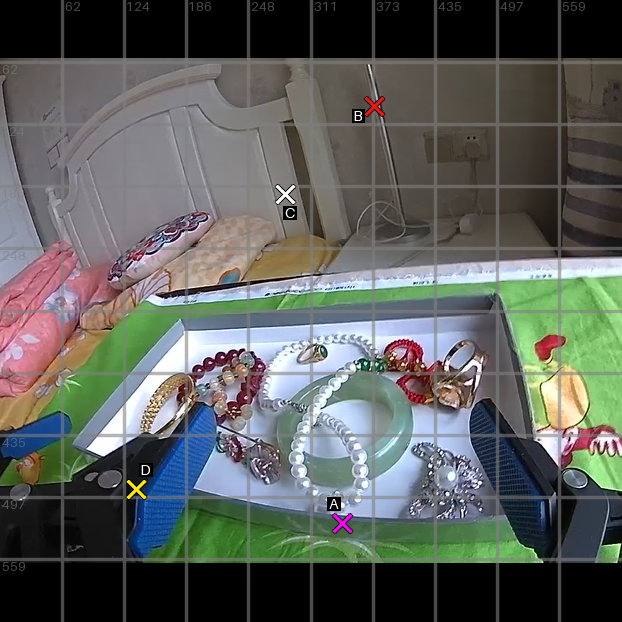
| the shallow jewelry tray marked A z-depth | 13.0 centimetres. |
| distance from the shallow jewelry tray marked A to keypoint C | 101.9 centimetres. |
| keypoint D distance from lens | 6.6 centimetres. |
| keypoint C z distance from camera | 104.2 centimetres. |
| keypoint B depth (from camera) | 78.5 centimetres. |
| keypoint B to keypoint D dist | 93.1 centimetres. |
